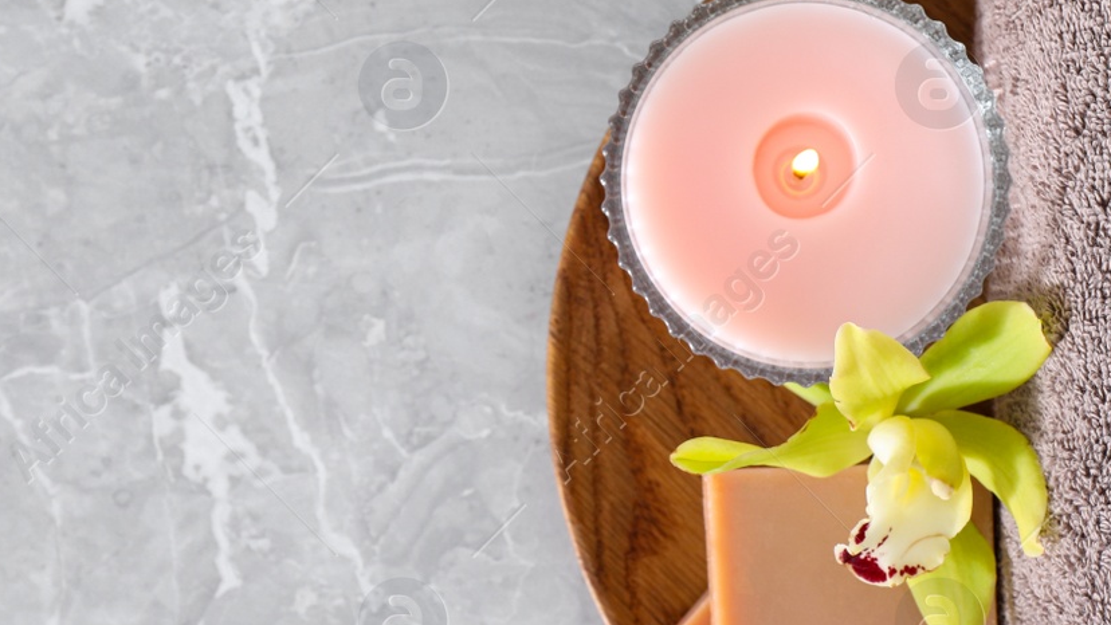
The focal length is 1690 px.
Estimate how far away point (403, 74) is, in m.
0.538
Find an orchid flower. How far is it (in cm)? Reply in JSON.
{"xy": [918, 459], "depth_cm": 39.4}
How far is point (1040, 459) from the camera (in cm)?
40.7
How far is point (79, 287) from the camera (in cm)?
54.7
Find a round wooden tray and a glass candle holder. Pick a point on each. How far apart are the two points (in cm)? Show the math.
Round wooden tray: pixel (683, 393), depth ≈ 45.7 cm
Glass candle holder: pixel (807, 175), depth ≈ 42.9 cm
Difference across the image ≈ 6.4 cm
Depth difference = 45.7 − 42.9 = 2.8 cm
Straight-line distance = √(difference across the image² + depth difference²) = √(6.4² + 2.8²) = 7.0 cm
